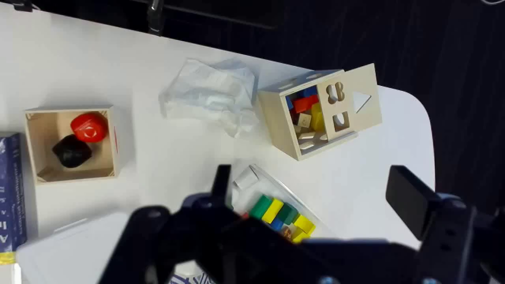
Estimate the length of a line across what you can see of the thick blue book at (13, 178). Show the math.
Physical size ≈ 21.7 cm
Edges: (13, 133), (13, 251)
Apparent size = 251 - 133 = 118 px
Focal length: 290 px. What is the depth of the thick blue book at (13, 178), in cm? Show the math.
Depth = focal length × physical size / apparent size = 290 × 21.7 / 118 = 53.3 cm
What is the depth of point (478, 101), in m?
1.863
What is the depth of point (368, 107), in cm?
60.2
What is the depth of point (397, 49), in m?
1.617
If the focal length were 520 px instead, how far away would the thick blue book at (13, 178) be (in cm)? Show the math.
Depth = focal length × physical size / apparent size = 520 × 21.7 / 118 = 95.6 cm
